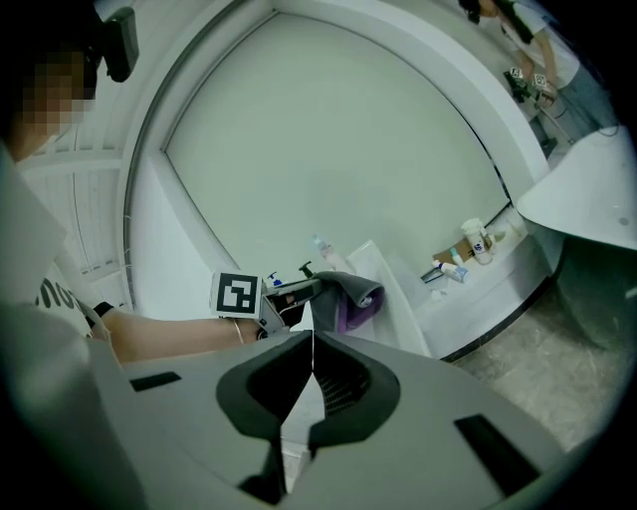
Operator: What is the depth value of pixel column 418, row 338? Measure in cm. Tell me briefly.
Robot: From the viewpoint of this photo, pixel column 418, row 338 is 13.1 centimetres away.
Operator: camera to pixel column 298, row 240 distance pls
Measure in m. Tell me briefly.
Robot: The z-distance from the camera to pixel column 298, row 240 is 0.774 metres.
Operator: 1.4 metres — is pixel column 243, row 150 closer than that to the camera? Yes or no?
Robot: Yes
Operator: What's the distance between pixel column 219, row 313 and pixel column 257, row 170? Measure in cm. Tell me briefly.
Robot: The 3D distance between pixel column 219, row 313 and pixel column 257, row 170 comes to 78.7 centimetres.
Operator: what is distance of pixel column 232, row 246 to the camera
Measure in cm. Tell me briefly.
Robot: From where the picture was taken, pixel column 232, row 246 is about 90.2 centimetres away.
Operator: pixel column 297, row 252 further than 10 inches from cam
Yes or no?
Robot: Yes
